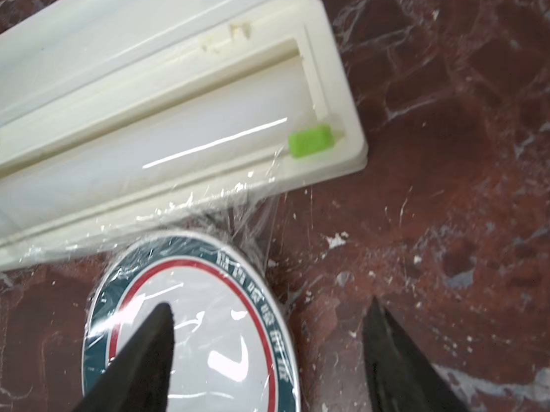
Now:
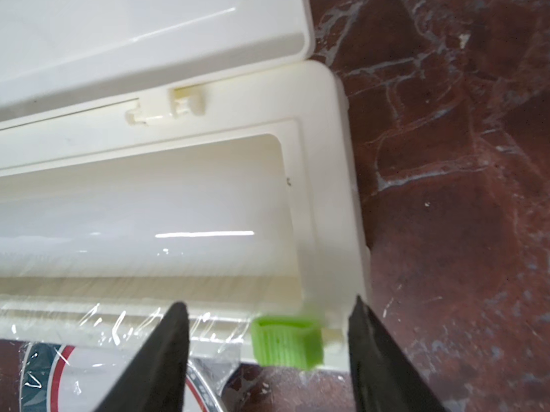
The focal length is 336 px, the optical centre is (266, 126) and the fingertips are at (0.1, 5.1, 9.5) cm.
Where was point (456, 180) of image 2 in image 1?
[442, 104]
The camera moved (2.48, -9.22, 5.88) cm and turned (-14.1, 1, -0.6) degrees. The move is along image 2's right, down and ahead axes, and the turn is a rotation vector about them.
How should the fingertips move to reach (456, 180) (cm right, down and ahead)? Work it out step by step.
Match in image 1: (442, 104)
Lens distortion: small
Corrected for the turn = (442, 104) rotated by (14.1, -1, 0.6) degrees = (443, 20)
Shift in y = 20 - 180 = -160 px
Pixels from centre = 20 - 126 = -106 px
Depth = (focal length * move down - pixels from centre * move ahead) / shift = (336 * (-9.22) - (-106) * 5.88) / (-160) = (-3097.92 - (-623.28)) / (-160) = -2474.64 / (-160) = 15.5 cm
Right of the camera: about 8.8 cm
Down from the camera: about 2.3 cm
From the fingertips = (right, down, depth) - fingertips = (8.8, 2.3, 15.5) - (0.1, 5.1, 9.5) = (8.7, -2.8, 6.0) cm
Would closing now pinch that exact spot? no
